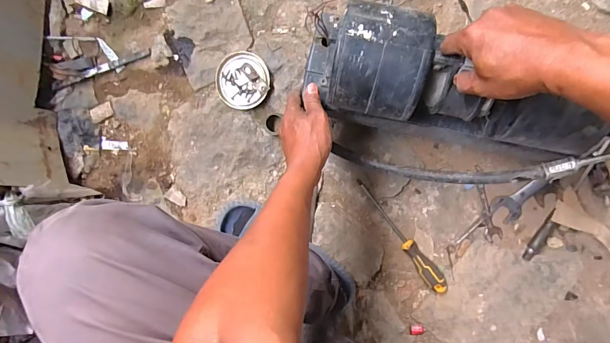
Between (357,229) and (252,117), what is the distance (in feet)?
0.967

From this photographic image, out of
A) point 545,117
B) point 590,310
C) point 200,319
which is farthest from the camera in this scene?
point 590,310

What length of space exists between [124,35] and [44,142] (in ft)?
0.855

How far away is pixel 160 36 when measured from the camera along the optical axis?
0.729 meters

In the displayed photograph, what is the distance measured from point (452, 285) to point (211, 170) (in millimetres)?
506

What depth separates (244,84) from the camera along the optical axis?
0.696m

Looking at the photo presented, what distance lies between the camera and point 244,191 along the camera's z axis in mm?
717

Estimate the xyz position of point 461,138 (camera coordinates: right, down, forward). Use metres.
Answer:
(0.227, -0.048, 0.536)

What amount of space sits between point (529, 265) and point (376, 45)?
513mm

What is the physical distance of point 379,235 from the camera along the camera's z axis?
70.7cm

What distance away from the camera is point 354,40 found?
1.318 ft

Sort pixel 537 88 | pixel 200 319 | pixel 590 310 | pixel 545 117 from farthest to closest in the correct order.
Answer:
pixel 590 310
pixel 545 117
pixel 537 88
pixel 200 319

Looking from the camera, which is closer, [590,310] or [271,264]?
[271,264]

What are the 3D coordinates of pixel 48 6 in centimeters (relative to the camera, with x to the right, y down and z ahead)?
(-51.6, -33.1, 73.9)

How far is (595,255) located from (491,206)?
0.198m

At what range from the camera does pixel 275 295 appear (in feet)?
0.968

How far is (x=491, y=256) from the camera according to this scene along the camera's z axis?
680 millimetres

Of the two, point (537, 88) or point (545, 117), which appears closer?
point (537, 88)

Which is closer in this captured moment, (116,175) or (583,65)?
(583,65)

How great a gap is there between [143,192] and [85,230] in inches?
19.12

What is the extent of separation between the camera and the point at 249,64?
68.9cm

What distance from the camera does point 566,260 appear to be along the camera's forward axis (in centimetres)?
66.0

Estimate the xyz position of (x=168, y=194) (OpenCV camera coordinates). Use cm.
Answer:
(-27.6, 4.6, 74.2)
